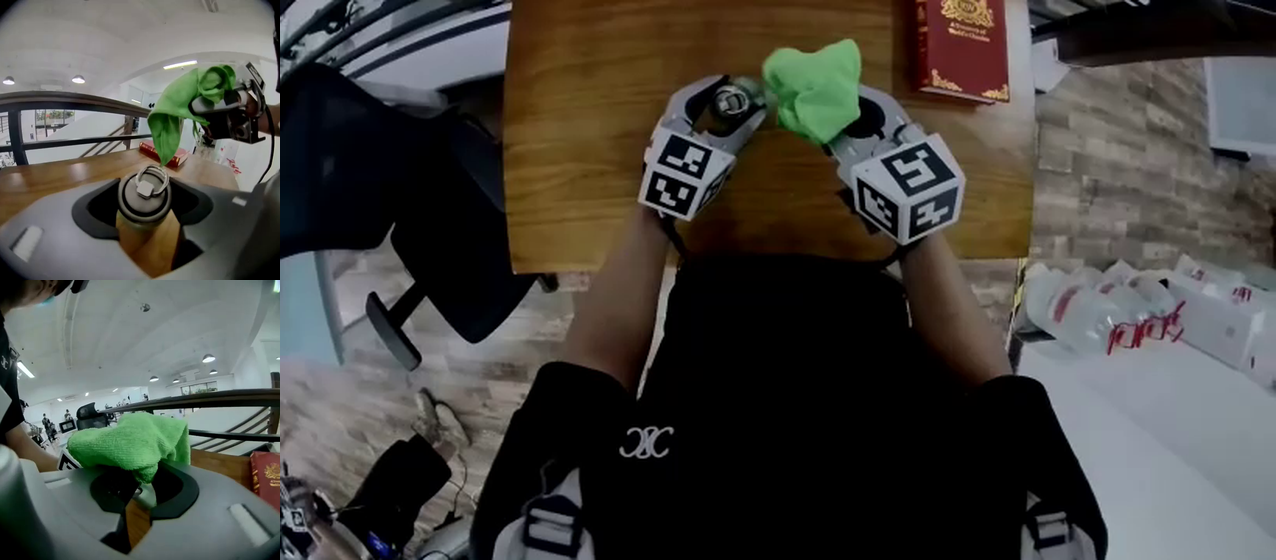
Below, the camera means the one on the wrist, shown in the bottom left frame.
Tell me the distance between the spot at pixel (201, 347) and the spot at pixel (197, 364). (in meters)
1.64 meters.

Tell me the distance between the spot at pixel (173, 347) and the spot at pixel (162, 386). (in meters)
3.64 meters.

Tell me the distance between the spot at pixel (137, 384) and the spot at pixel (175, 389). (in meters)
3.45 meters.

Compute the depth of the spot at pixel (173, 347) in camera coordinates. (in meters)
2.87 meters.

